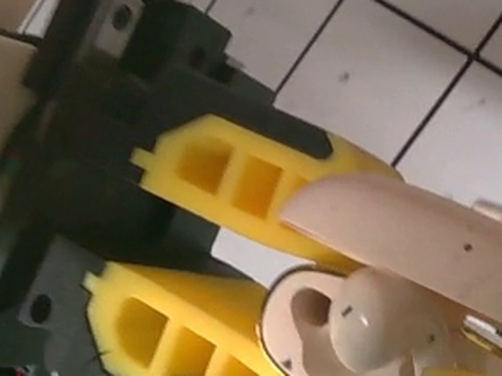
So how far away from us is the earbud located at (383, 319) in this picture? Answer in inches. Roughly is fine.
Approximately 4 in
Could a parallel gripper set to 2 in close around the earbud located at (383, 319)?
Yes
